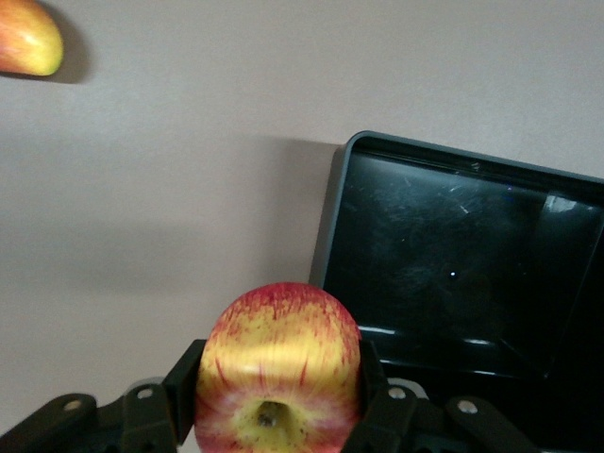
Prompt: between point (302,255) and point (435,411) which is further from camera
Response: Point (302,255)

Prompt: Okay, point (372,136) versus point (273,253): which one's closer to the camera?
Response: Point (372,136)

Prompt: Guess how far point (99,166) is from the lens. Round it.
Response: Approximately 0.34 m

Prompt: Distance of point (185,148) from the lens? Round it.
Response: Approximately 0.34 m

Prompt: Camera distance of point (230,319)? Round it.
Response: Approximately 0.14 m

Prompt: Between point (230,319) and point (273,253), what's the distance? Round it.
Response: Approximately 0.23 m

